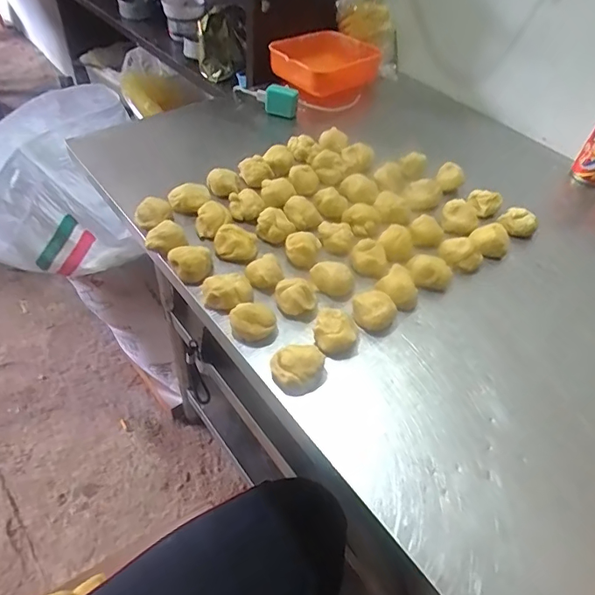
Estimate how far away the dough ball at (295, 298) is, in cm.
48.0
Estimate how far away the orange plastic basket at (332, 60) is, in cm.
82.3
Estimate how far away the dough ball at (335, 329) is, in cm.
45.4
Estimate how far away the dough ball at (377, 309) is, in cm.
47.7
